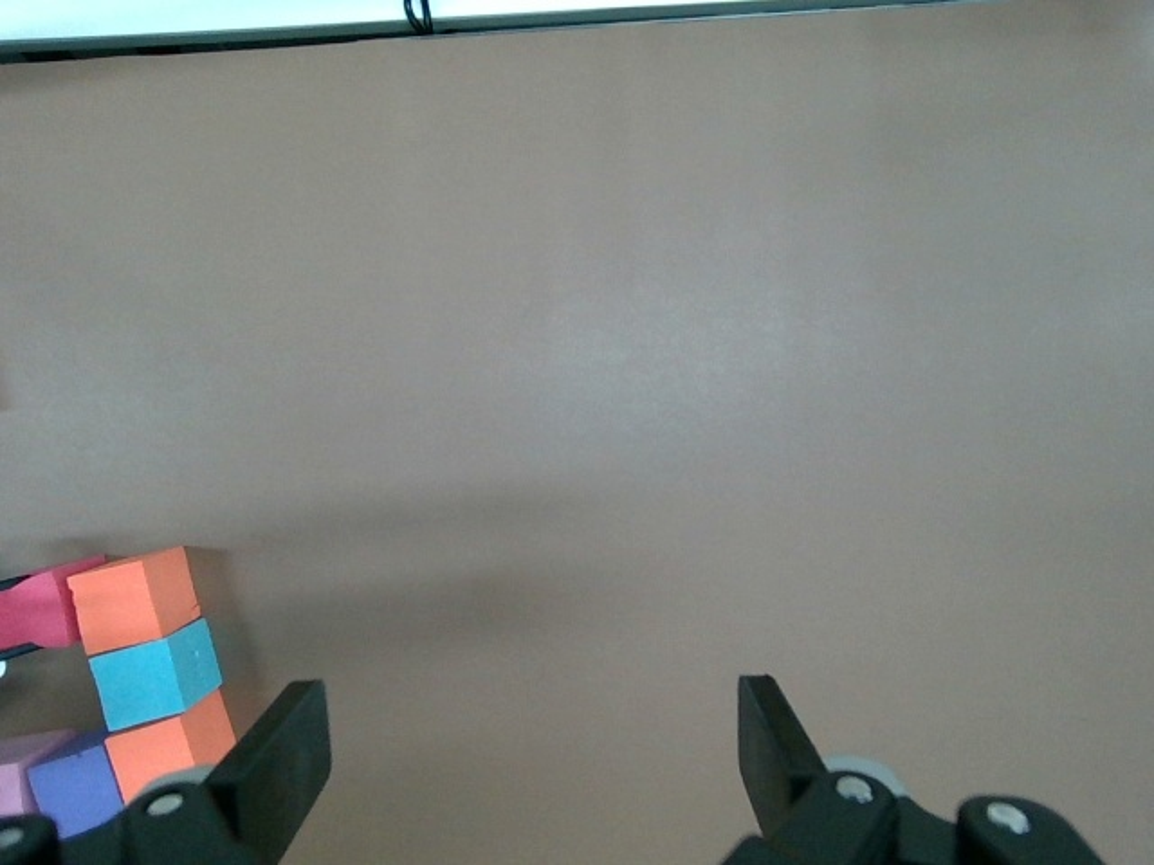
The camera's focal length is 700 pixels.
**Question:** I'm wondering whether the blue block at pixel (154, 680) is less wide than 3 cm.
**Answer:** no

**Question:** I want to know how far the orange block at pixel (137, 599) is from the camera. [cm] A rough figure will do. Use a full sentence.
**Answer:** The distance between the lens and the orange block at pixel (137, 599) is 52 cm.

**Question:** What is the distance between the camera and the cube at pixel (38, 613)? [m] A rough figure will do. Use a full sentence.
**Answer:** From the lens, the cube at pixel (38, 613) is about 0.52 m away.

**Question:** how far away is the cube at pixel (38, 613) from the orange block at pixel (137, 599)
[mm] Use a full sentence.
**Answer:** The orange block at pixel (137, 599) and the cube at pixel (38, 613) sit about 73 mm from each other.

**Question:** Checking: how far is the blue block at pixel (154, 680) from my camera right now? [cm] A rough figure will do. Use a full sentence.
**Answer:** The blue block at pixel (154, 680) lies at roughly 52 cm from the camera.

